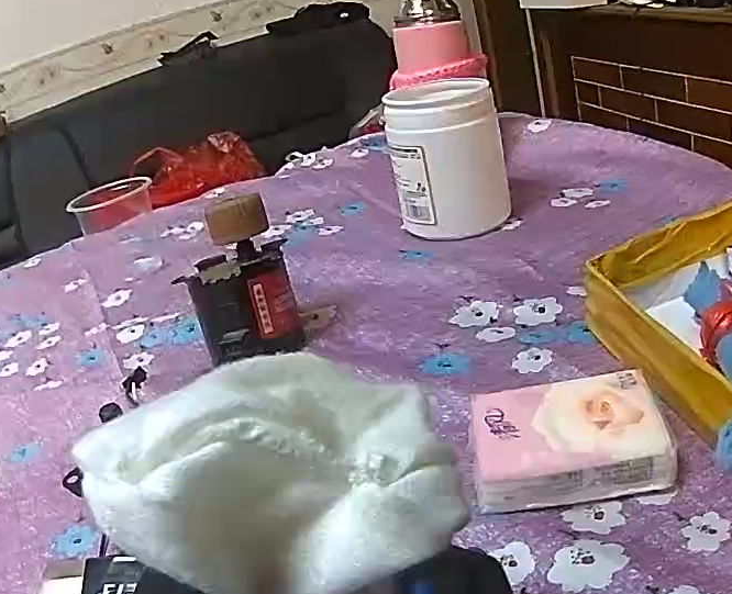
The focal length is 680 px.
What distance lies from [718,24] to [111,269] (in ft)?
3.26

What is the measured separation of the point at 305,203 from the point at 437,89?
0.594ft

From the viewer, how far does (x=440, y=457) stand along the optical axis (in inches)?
3.83

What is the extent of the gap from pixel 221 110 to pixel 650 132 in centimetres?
95.3

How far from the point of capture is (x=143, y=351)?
0.43 metres

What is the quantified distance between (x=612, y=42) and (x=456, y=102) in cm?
97.2

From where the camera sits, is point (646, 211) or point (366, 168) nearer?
point (646, 211)

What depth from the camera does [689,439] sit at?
0.26 m

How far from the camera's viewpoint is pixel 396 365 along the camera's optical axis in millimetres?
359

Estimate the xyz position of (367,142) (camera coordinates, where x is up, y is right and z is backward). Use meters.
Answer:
(0.175, 0.003, -0.751)

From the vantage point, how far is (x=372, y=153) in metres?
0.71

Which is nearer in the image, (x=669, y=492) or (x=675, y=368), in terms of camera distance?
(x=669, y=492)

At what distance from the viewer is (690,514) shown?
22.7cm

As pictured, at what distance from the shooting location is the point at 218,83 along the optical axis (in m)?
1.53

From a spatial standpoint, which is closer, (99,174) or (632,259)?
(632,259)

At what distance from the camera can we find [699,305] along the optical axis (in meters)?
0.30

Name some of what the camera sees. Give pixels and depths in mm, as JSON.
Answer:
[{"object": "white cloth", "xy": [274, 482], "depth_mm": 88}, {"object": "yellow tray", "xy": [657, 253], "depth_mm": 348}]

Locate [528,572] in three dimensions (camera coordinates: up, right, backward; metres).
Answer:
(-0.097, 0.059, -0.222)
